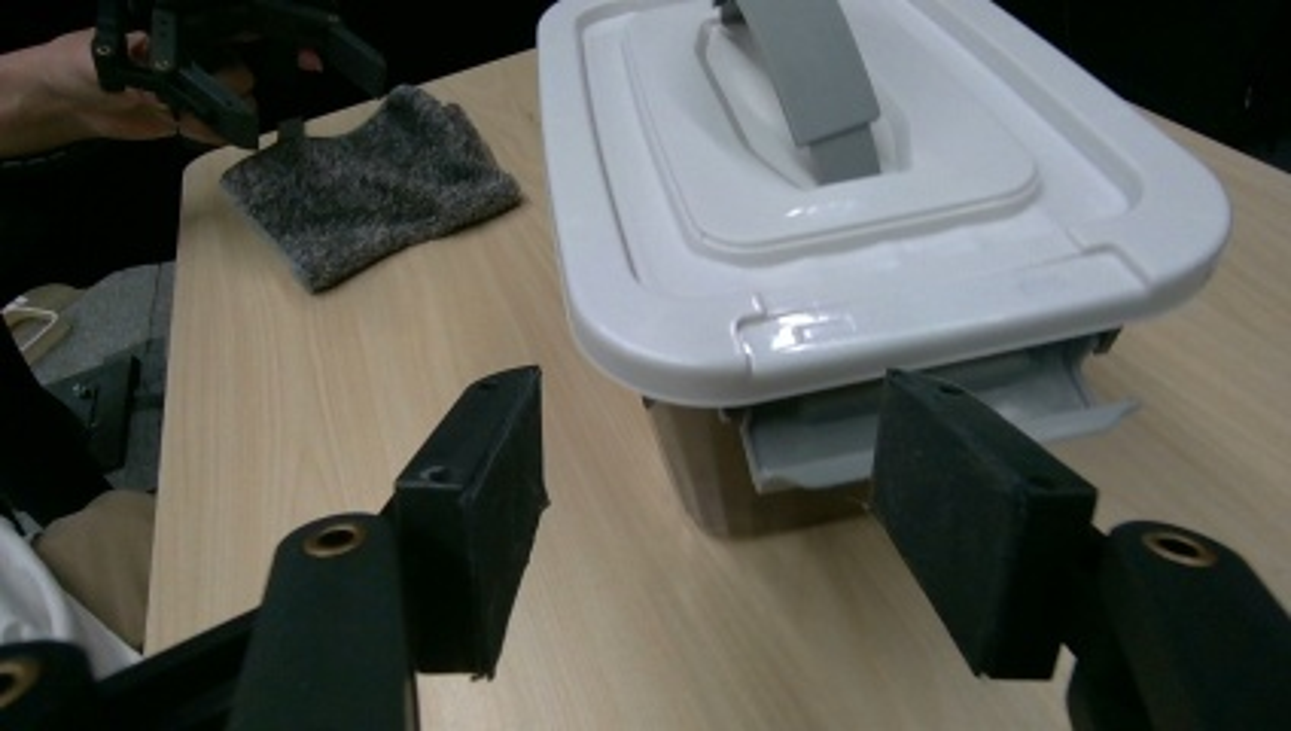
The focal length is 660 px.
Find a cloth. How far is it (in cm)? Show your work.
Location: (376, 184)
Endpoints: (256, 228), (477, 133)
Size in pixels = sqrt((477 - 256)^2 + (228 - 133)^2) = 241 px
Physical size: about 14.9 cm
Depth = focal length * physical size / size in pixels = 660 * 14.9 / 241 = 40.8 cm
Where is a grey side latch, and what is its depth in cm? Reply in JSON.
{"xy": [814, 449], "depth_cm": 16.2}
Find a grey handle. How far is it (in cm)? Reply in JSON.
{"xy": [808, 62], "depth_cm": 18.2}
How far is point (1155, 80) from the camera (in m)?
1.37
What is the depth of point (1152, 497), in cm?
25.1
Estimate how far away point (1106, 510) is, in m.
0.25
